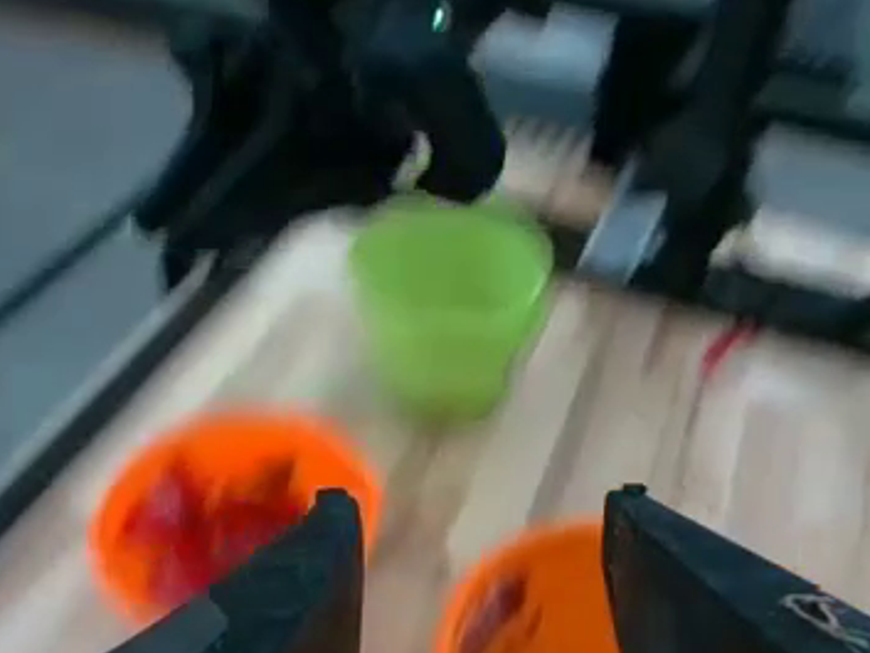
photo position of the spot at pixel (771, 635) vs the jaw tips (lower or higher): lower
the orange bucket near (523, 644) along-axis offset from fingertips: 0.264 meters
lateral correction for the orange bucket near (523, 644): right
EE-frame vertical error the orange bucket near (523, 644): down: 0.226 meters
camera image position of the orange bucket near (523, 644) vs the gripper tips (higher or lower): lower
